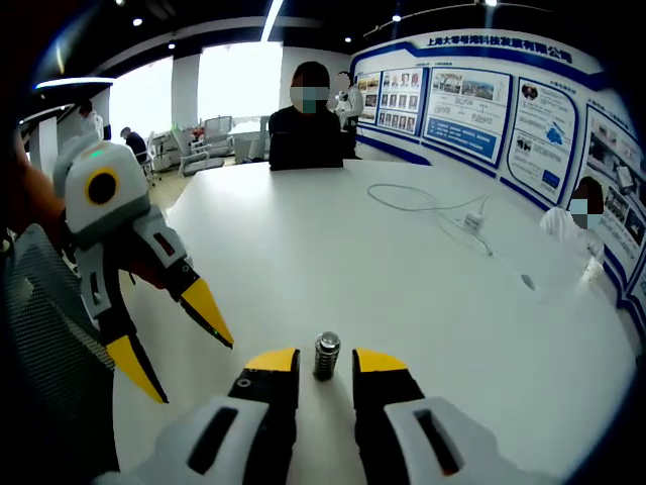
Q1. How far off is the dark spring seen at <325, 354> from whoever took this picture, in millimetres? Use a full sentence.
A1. The z-distance from the camera to the dark spring seen at <325, 354> is 116 mm.

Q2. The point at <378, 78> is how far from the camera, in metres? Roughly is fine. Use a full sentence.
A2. Seen from the camera, the point at <378, 78> lies at a depth of 2.77 m.

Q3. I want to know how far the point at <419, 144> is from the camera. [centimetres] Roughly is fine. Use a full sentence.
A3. The camera sees the point at <419, 144> at a depth of 245 cm.

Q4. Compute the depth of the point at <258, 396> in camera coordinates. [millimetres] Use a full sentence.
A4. From the lens, the point at <258, 396> is about 68 mm away.

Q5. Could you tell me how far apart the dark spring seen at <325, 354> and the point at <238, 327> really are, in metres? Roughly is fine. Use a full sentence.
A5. Measured in 3D, the distance from the dark spring seen at <325, 354> to the point at <238, 327> is 0.10 m.

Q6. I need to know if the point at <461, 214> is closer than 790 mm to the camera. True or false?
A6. true

